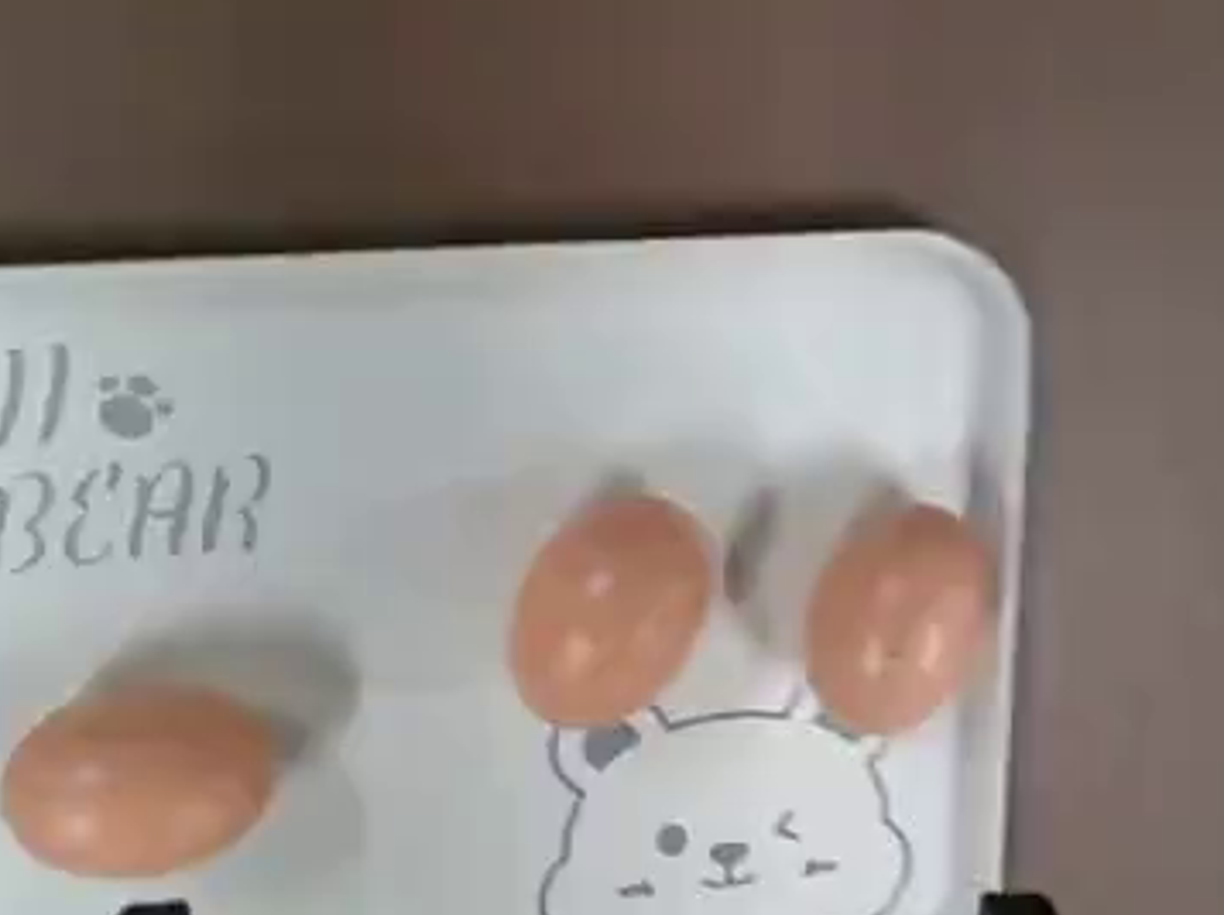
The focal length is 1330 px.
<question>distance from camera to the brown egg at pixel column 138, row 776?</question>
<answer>Somewhere near 29.8 centimeters.</answer>
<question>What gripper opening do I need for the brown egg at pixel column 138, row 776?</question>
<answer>Around 5.9 centimeters across.</answer>
